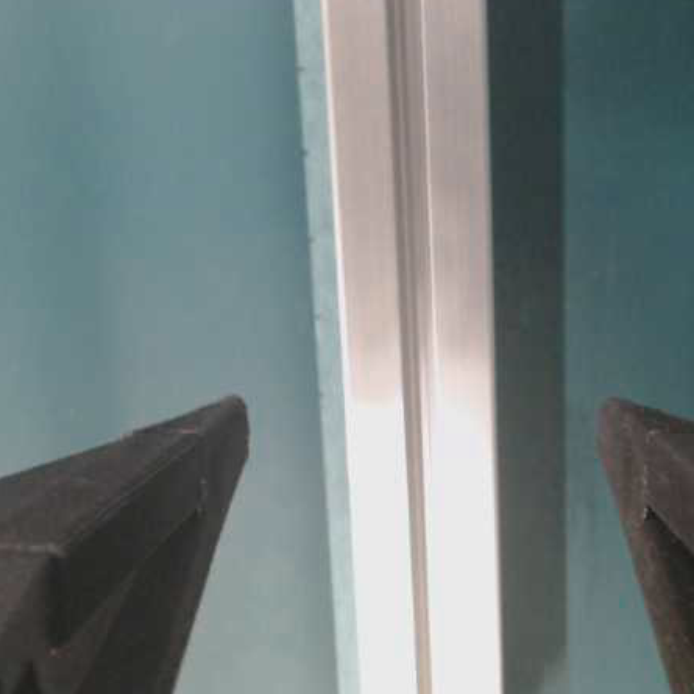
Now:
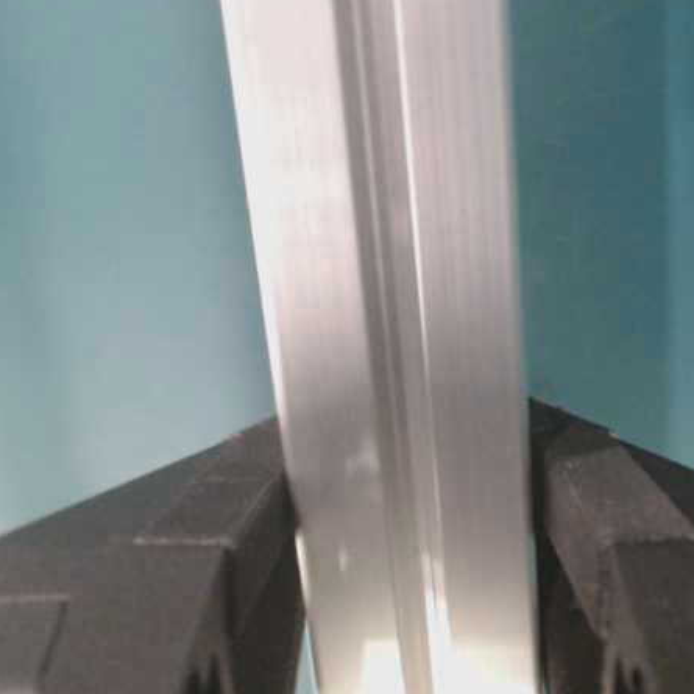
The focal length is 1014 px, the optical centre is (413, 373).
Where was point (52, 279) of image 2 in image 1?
[108, 296]
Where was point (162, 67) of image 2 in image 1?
[230, 94]
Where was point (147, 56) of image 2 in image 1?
[216, 83]
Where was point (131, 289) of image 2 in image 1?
[185, 308]
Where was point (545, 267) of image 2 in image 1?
[589, 300]
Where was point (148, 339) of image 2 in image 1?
[198, 358]
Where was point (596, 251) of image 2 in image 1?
[639, 287]
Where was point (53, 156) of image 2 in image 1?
[119, 176]
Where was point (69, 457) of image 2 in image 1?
hidden
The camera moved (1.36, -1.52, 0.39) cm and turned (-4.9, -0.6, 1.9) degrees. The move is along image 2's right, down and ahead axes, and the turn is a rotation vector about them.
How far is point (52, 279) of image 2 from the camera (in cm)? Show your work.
Match in image 1: (108, 296)
Lens distortion: small
Without the rotation = (108, 296) rotated by (4.9, 0.6, -1.9) degrees = (113, 218)
Disparity in x = 113 - 52 = 61 px
Pixels from centre = 113 - 413 = -300 px
Depth = (focal length · move right - pixels from centre · move ahead) / disparity = (1014 · 1.36 - (-300) · 0.39) / 61 = (1379.04 - (-117)) / 61 = 1496.04 / 61 = 24.5 cm
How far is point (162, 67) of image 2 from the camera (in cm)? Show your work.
Match in image 1: (230, 94)
Lens distortion: small
Without the rotation = (230, 94) rotated by (4.9, 0.6, -1.9) degrees = (225, 5)
Disparity in x = 225 - 162 = 63 px
Pixels from centre = 225 - 413 = -188 px
Depth = (focal length · move right - pixels from centre · move ahead) / disparity = (1014 · 1.36 - (-188) · 0.39) / 63 = (1379.04 - (-73.32)) / 63 = 1452.36 / 63 = 23.1 cm
